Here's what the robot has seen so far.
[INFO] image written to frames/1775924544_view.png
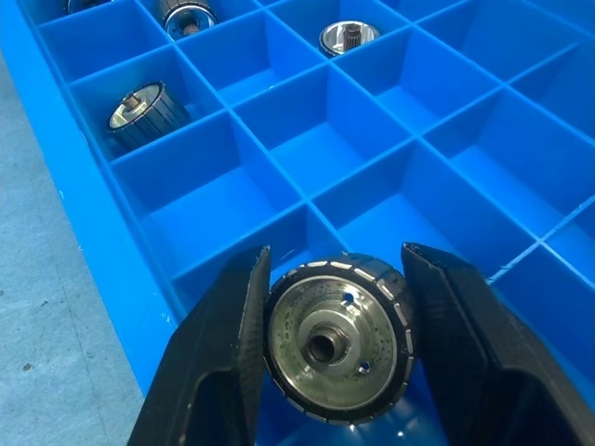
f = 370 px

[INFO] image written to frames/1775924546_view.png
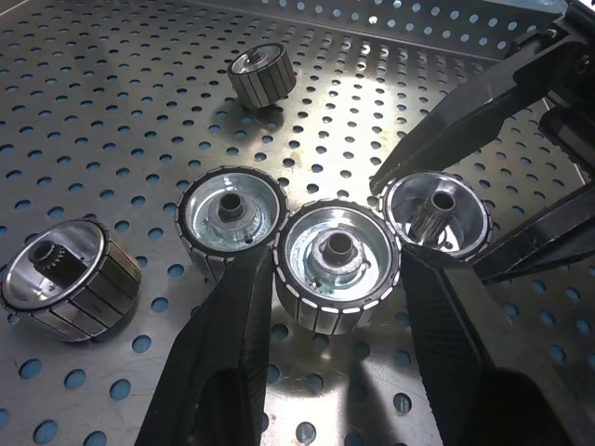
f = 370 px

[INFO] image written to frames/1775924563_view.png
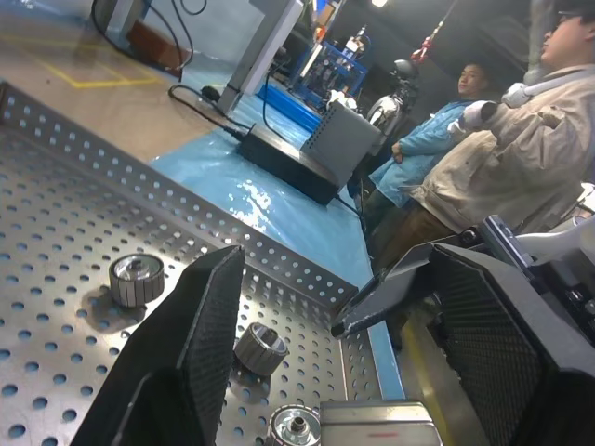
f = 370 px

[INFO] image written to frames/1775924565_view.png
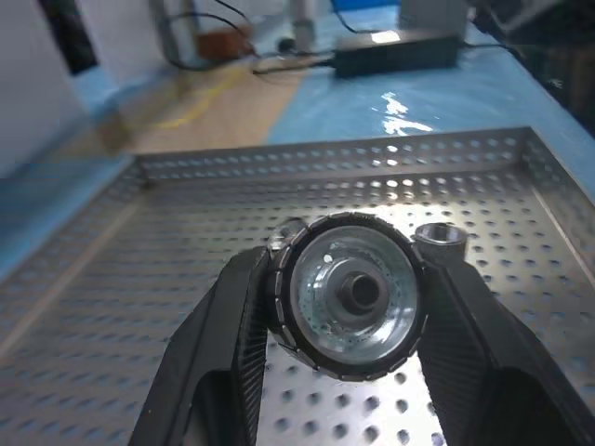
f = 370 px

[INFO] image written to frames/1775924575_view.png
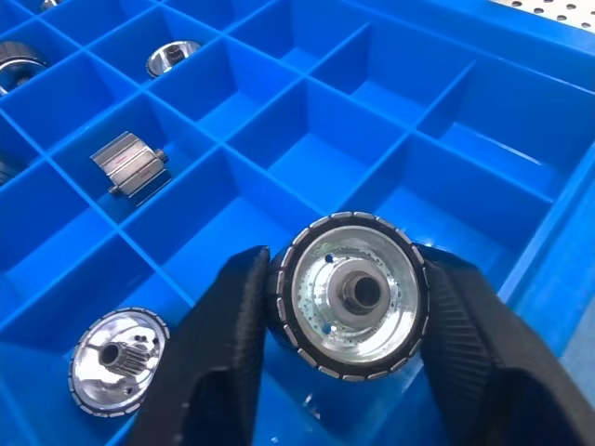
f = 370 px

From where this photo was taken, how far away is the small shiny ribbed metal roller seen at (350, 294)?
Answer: 8.3 cm
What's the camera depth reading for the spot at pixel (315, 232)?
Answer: 9.0 cm
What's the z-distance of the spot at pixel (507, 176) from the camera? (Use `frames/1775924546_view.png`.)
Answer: 20.0 cm
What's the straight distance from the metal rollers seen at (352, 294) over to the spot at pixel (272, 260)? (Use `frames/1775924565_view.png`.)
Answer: 2.1 cm
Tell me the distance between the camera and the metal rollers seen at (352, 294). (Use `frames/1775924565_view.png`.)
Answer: 8.5 cm
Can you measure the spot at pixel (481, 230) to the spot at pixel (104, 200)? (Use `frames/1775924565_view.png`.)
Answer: 35.0 cm
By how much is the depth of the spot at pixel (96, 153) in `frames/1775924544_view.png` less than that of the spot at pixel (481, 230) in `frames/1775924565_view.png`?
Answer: 13.2 cm
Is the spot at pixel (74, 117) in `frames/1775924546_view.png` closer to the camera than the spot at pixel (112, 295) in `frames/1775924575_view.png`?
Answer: no
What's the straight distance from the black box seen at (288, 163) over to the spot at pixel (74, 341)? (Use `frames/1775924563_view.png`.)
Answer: 54.7 cm
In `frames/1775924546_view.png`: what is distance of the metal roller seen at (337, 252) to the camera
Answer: 10.5 cm
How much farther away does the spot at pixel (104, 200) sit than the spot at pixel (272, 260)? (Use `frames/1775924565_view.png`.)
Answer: 28.3 cm
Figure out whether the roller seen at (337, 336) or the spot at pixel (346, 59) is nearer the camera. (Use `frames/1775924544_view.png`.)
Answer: the roller seen at (337, 336)
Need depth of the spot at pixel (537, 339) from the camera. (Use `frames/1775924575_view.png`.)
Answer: 6.6 cm
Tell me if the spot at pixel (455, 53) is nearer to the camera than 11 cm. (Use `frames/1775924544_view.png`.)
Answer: no
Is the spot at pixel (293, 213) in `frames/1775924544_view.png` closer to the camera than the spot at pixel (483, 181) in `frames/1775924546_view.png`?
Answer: yes
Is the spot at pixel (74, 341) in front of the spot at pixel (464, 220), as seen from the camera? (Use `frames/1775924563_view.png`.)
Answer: yes
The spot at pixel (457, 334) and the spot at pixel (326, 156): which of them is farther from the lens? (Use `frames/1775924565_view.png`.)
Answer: the spot at pixel (326, 156)
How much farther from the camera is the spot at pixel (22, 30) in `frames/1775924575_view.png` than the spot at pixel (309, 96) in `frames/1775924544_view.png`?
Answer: 3.7 cm
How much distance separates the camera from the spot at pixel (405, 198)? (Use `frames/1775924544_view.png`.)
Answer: 15.7 cm
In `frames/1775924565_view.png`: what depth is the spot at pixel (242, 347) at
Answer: 6.7 cm
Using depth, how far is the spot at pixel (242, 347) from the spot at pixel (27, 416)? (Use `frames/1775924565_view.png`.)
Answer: 21.9 cm
